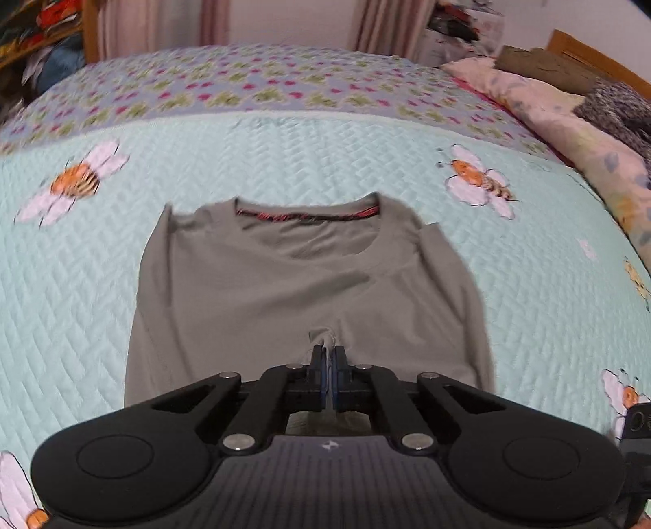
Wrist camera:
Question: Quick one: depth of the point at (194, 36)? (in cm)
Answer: Approx. 122.8 cm.

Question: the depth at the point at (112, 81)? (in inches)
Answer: Approx. 21.3 in.

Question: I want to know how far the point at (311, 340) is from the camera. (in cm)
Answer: Approx. 20.7 cm.

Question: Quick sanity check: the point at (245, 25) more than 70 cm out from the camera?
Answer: Yes.

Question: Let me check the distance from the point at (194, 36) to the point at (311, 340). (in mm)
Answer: Approx. 1960 mm.

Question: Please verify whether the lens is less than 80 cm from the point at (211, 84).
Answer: Yes.

